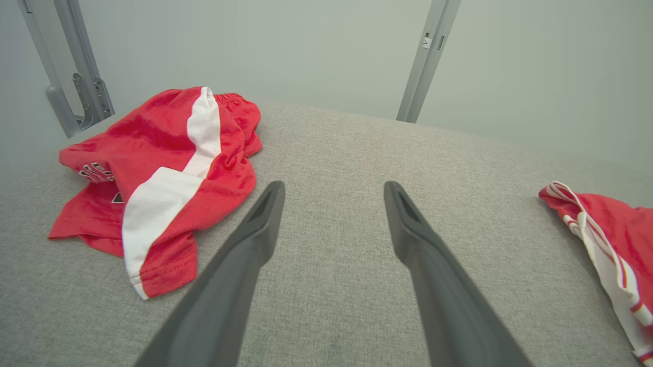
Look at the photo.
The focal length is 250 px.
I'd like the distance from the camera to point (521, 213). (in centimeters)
27.0 cm
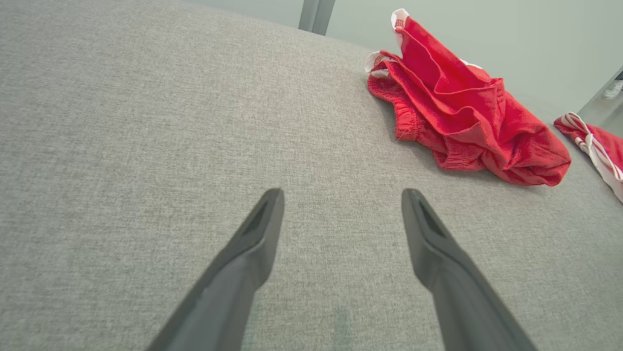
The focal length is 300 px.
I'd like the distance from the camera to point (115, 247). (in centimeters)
13.7 cm
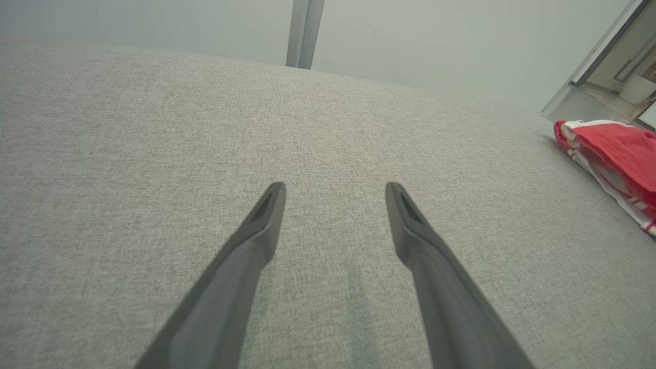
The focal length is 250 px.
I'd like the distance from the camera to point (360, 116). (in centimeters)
25.3 cm
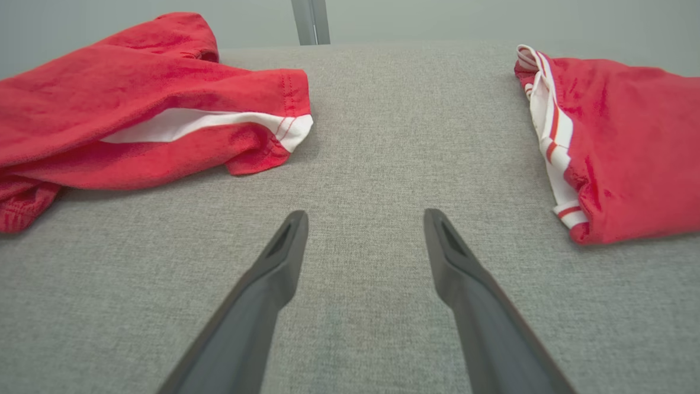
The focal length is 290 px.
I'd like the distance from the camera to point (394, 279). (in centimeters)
14.1 cm
